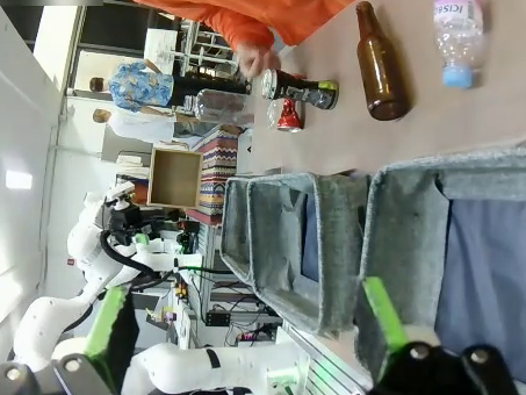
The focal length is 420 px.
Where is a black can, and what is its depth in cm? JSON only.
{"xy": [279, 85], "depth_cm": 68.2}
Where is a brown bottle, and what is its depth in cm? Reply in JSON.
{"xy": [388, 100], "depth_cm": 50.3}
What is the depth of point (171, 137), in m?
4.760
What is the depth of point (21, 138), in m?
4.212
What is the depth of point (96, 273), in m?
1.071
